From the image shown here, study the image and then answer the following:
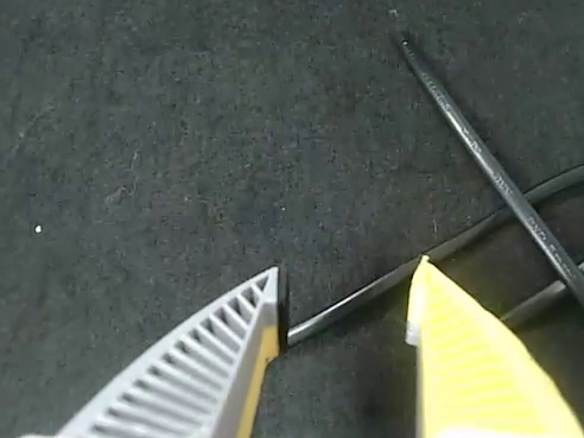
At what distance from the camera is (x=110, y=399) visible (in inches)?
3.51

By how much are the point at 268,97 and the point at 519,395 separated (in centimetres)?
12.0

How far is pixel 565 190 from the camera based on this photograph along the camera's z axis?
0.152m

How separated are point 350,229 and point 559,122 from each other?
69 mm

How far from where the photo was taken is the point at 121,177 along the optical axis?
0.179 meters

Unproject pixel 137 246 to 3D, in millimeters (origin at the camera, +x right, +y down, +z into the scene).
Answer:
(-49, 9, 172)

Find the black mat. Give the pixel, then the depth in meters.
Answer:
[122, 99], 0.186 meters

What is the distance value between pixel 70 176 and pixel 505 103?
5.56 inches

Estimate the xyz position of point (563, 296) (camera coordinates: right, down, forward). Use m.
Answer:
(0.073, 0.021, 0.145)

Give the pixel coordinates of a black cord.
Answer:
(347,309)

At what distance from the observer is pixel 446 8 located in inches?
6.75

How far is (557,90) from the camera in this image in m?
0.159

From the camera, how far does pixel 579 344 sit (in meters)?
0.142

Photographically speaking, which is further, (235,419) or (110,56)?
(110,56)

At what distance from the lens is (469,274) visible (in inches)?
5.95

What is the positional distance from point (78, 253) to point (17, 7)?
0.333ft

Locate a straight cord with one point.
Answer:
(454,110)

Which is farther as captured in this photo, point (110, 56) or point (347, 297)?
point (110, 56)

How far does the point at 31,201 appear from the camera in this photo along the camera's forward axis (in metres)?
0.184

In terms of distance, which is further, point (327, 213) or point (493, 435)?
point (327, 213)
